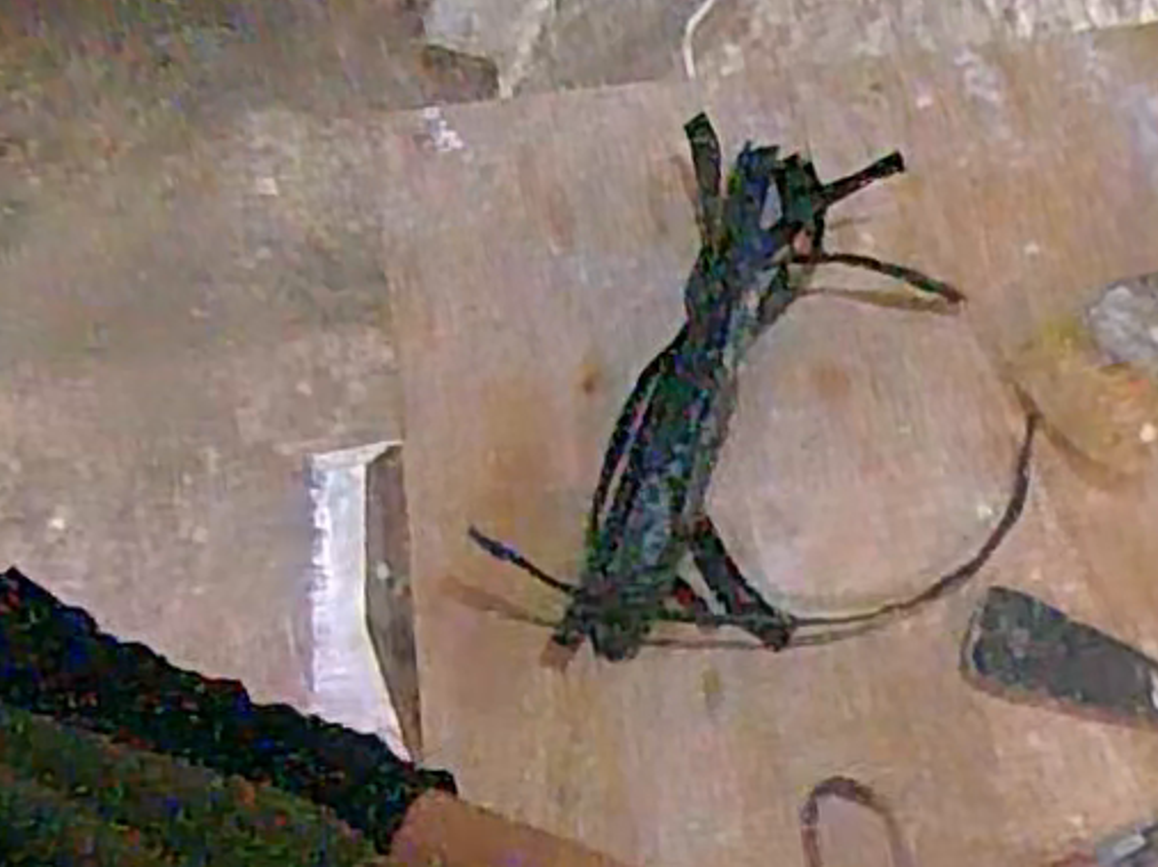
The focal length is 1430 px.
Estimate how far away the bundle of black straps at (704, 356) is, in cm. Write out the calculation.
Endpoints: (468, 527), (1013, 527)
True size ≈ 25.1 cm
Size in the image = 1013 - 468 = 545 px
Distance from the camera = focal length * true size / size in the image = 1430 * 25.1 / 545 = 65.9 cm
